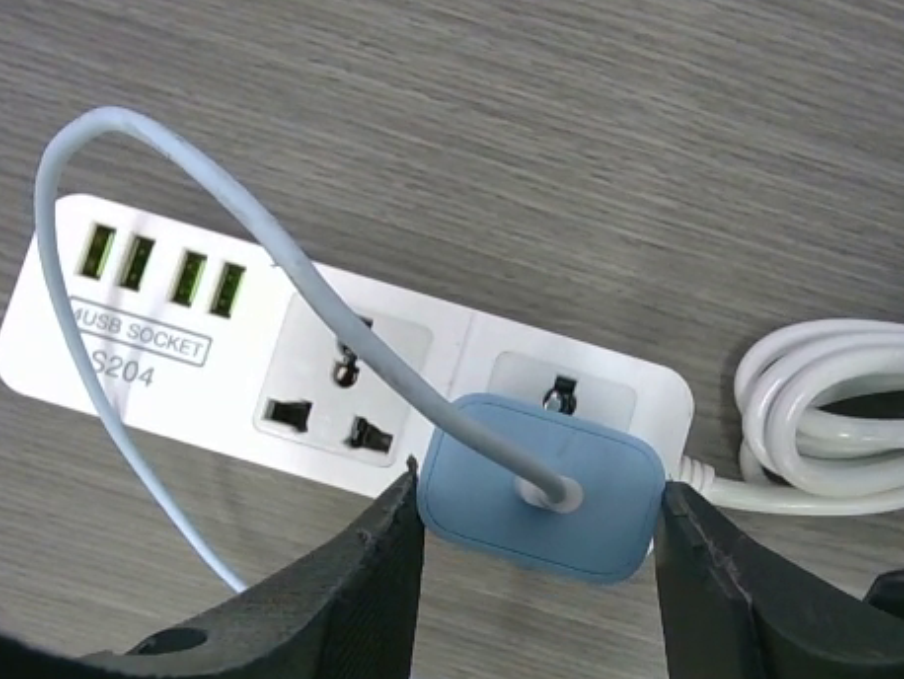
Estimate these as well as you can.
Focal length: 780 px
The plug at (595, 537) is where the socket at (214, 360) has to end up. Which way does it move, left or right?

right

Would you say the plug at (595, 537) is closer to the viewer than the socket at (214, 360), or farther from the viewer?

closer

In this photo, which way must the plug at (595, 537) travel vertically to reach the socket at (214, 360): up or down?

up

